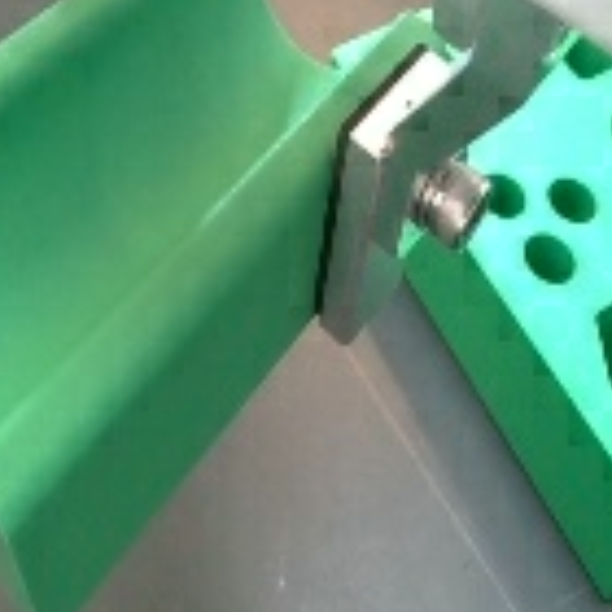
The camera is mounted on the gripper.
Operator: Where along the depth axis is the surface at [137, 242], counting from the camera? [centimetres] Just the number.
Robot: 12.9
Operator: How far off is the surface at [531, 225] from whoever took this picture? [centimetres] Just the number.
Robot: 32.1
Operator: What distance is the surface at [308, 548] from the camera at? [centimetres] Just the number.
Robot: 29.3
